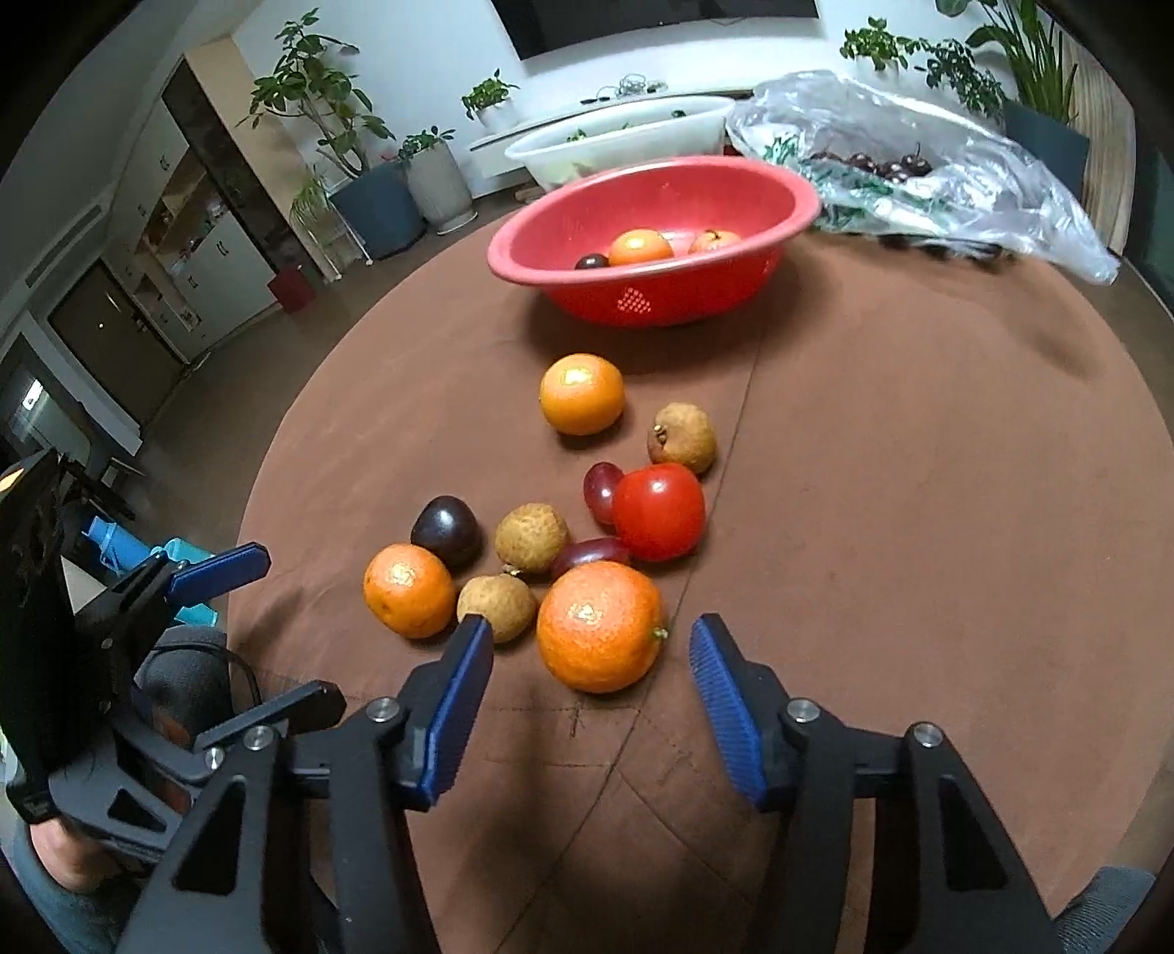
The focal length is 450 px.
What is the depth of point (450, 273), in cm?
38.0
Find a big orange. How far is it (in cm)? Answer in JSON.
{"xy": [601, 634], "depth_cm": 11.5}
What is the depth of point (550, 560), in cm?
15.7
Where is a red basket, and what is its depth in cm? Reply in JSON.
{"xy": [756, 200], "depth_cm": 22.5}
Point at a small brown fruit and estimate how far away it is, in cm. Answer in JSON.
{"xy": [682, 435], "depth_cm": 15.7}
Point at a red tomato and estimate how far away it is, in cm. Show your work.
Location: (658, 508)
Opposite edges: (649, 465), (669, 559)
Size in pixels = √((669 − 649)² + (559 − 465)²) = 96 px
Physical size ≈ 3.1 cm
Depth = focal length × physical size ÷ size in pixels = 450 × 3.1 ÷ 96 = 14.5 cm
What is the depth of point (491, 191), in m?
1.955
